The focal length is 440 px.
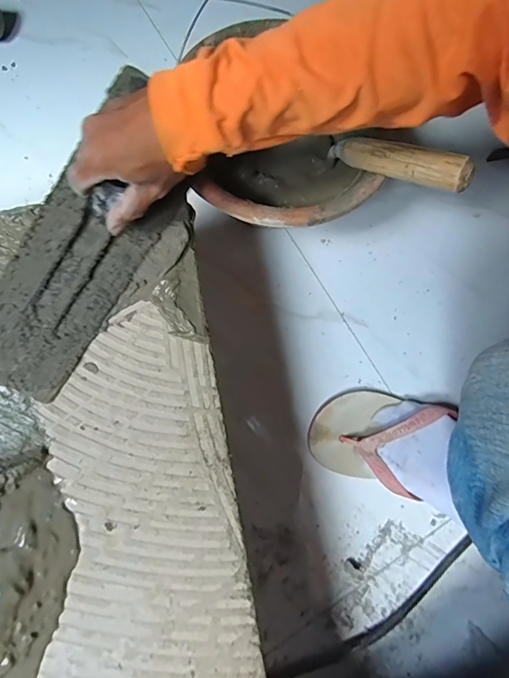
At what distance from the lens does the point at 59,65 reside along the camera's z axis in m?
0.611

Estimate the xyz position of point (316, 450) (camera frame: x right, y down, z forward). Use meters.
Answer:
(0.073, 0.124, 0.568)

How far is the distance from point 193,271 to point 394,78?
0.228 m

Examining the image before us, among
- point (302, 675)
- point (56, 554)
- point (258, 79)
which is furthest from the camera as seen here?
point (302, 675)

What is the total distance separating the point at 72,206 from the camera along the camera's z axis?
14.58 inches

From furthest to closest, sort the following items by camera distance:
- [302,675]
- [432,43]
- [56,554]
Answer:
[302,675] > [56,554] > [432,43]

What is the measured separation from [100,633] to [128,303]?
24.7cm

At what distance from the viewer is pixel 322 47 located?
0.231 metres

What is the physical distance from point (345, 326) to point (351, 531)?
240 mm

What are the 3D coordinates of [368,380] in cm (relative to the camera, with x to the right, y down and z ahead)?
(14.6, 4.5, 59.0)

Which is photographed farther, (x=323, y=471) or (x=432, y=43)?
(x=323, y=471)

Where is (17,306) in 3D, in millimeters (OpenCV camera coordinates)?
(-202, -31, 364)

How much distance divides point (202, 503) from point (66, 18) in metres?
0.755

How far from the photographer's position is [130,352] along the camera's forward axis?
1.262ft

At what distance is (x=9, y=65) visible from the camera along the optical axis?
0.606 metres

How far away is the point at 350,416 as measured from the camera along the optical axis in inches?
22.55

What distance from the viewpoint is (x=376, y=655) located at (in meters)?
0.565

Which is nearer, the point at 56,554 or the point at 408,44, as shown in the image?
the point at 408,44

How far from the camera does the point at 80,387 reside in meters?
0.381

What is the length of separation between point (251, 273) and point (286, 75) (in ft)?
1.181

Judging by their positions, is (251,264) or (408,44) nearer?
(408,44)

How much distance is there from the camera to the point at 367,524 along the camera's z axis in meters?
0.575

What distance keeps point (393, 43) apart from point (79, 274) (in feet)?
0.987
